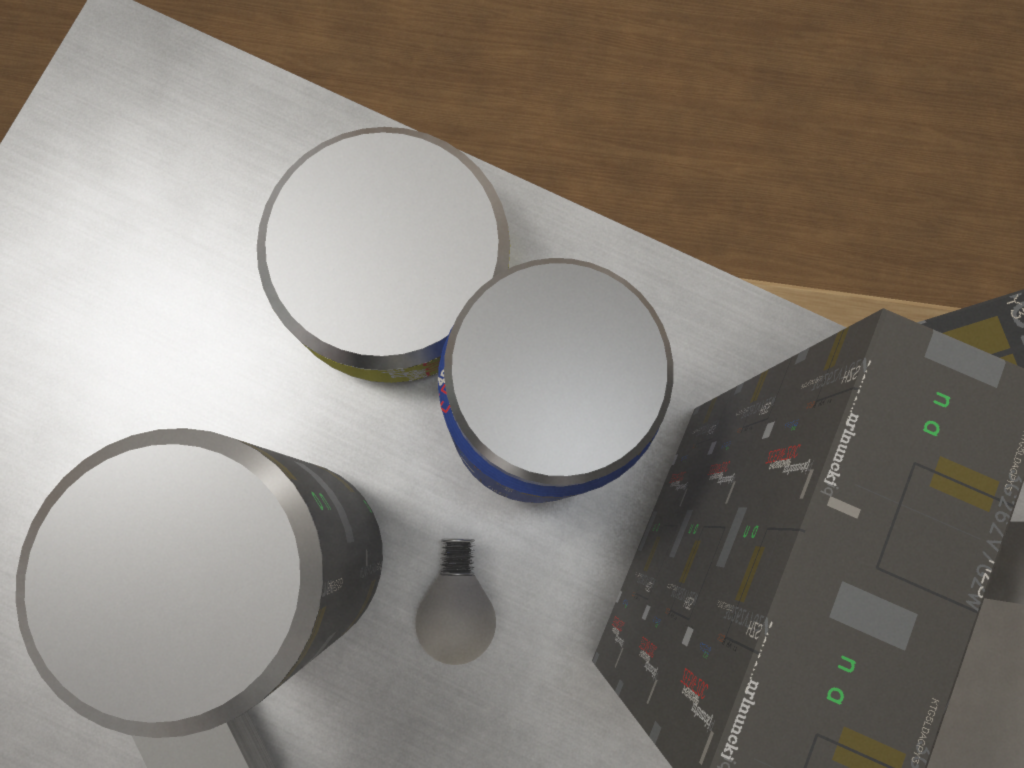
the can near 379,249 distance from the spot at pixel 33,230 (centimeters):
13.8
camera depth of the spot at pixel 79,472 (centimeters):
18.9
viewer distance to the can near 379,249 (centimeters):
28.7
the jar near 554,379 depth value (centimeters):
20.8
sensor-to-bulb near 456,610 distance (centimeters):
27.9
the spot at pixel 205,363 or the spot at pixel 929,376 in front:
spot at pixel 929,376
